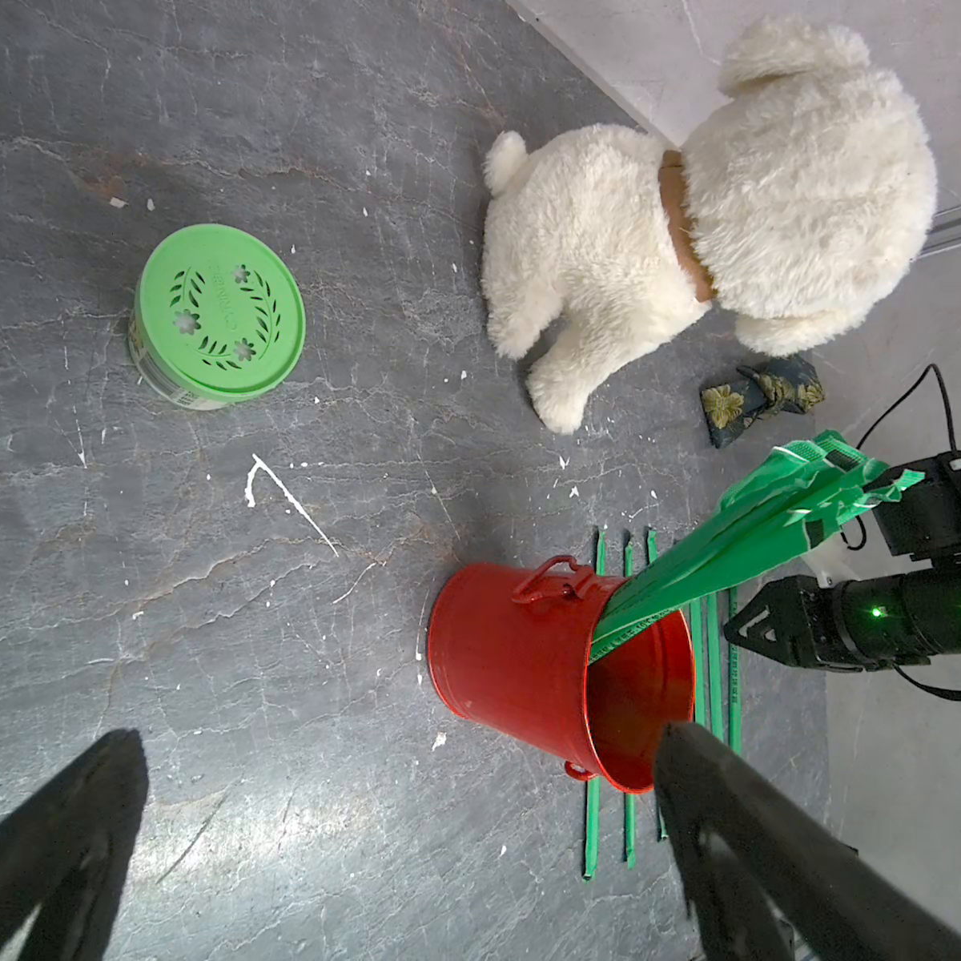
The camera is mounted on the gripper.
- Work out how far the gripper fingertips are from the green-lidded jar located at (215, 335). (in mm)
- 173mm
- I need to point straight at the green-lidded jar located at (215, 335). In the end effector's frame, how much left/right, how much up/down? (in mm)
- left by 75mm, up by 32mm
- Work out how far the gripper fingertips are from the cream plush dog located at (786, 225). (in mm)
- 301mm
